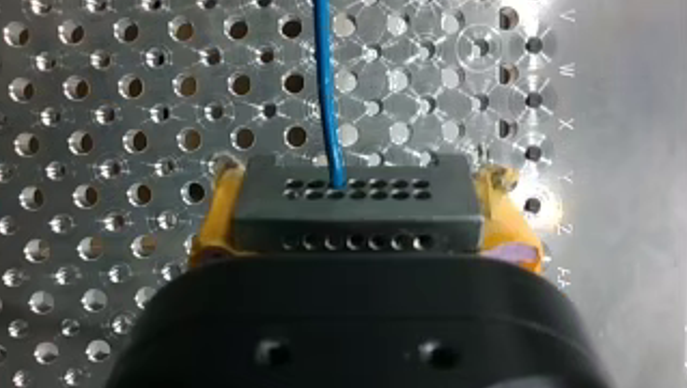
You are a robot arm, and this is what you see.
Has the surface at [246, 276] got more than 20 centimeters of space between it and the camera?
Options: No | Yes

No

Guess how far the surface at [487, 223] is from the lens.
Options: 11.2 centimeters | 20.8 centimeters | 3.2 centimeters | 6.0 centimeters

11.2 centimeters

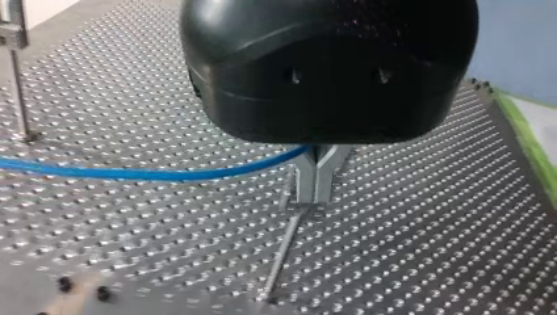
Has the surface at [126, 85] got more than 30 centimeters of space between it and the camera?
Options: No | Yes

Yes

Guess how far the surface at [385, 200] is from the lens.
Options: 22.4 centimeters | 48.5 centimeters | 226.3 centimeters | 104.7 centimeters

48.5 centimeters

